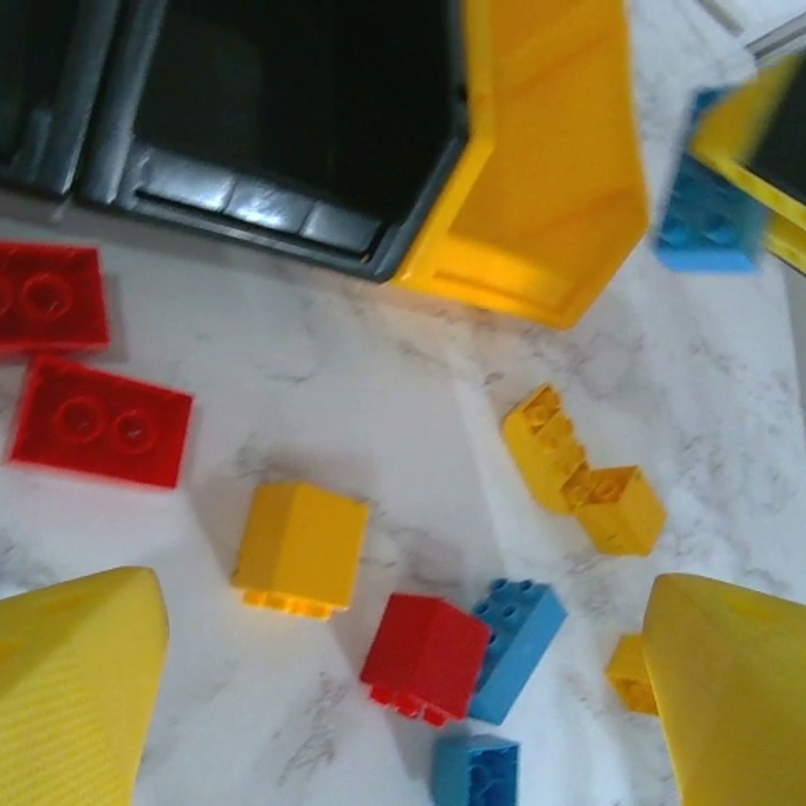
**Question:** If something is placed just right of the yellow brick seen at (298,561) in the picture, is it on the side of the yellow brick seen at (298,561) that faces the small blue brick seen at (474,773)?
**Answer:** Yes.

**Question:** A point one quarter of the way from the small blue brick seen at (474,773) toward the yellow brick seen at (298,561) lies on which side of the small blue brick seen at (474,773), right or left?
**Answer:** Left.

